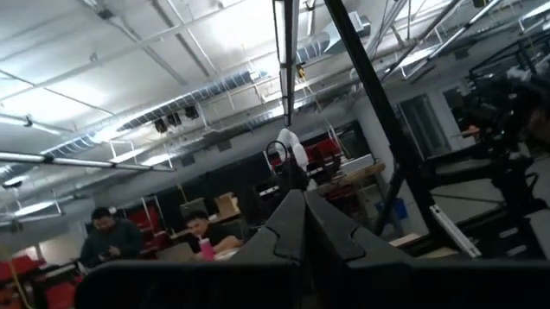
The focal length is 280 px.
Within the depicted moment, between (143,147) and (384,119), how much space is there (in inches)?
203.02

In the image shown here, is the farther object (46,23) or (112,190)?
(112,190)

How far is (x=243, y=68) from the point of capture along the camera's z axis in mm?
4039

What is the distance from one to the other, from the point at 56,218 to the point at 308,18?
518.1 cm

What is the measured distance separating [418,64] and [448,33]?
677 millimetres

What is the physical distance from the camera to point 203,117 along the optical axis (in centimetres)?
509.0

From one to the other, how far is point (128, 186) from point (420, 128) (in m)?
5.504

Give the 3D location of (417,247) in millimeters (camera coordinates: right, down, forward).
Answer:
(389, 254, 755)

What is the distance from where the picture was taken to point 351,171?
2.811 metres

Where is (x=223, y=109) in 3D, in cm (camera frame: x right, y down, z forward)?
(-93.4, -82.2, 509.5)

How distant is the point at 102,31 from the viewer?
2.836 m

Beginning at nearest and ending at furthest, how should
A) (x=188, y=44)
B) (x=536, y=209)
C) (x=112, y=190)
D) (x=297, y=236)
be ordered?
(x=297, y=236) < (x=536, y=209) < (x=188, y=44) < (x=112, y=190)

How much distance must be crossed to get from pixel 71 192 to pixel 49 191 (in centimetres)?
34.3

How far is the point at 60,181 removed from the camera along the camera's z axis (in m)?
4.827

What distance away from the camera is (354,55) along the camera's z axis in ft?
2.610

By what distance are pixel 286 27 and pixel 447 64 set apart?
4131 millimetres

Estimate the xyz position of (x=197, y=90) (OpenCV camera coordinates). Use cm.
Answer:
(-113.2, -94.0, 410.1)

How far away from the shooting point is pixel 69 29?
270.7cm

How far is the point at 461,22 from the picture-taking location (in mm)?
4853

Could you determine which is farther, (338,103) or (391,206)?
(338,103)

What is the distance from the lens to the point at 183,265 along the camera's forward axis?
0.035 m

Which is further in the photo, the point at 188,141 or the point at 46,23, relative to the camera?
the point at 188,141

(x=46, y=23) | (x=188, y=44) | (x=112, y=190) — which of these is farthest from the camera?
(x=112, y=190)
